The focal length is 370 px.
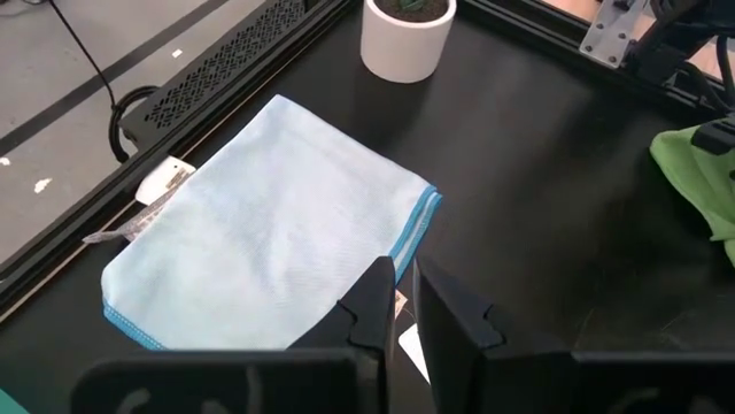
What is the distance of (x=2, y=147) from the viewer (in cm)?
129.8

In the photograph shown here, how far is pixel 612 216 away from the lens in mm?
372

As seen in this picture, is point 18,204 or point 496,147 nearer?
point 496,147

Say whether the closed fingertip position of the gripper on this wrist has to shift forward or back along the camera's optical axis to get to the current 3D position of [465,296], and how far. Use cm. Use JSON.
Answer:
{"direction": "back", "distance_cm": 3.2}

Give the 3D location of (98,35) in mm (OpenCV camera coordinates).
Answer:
(-1191, -766, 1607)

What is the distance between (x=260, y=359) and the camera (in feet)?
0.115

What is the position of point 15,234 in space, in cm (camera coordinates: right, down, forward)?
(-111.7, 7.4, 115.7)

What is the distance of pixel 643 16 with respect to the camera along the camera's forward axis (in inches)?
19.50

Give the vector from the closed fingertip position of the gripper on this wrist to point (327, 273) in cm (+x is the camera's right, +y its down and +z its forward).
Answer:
(-4.3, 2.9, 17.3)

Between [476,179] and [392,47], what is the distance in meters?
0.165

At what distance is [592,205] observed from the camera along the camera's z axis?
0.376 meters

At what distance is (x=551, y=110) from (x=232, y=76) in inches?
14.27

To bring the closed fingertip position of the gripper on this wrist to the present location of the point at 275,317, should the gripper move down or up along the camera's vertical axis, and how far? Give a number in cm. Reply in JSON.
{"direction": "down", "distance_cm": 5.8}

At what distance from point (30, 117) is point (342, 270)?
1.694 m

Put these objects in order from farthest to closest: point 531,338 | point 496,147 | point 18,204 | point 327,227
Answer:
point 18,204 → point 496,147 → point 327,227 → point 531,338

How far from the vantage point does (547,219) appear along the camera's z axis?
0.363 metres

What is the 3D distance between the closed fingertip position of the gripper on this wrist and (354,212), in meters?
0.202

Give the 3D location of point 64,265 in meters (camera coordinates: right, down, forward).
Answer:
(-0.249, 0.044, 0.300)

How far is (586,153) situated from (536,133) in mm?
57

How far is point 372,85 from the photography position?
42.5 centimetres

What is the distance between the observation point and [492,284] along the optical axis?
32.6 cm

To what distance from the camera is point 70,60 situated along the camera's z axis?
59.59 inches

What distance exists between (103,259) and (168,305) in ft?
0.332

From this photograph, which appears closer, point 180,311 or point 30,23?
point 180,311

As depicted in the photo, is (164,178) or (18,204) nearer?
(164,178)

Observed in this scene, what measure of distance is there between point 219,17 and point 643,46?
181.7cm

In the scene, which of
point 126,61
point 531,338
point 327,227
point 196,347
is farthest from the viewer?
point 126,61
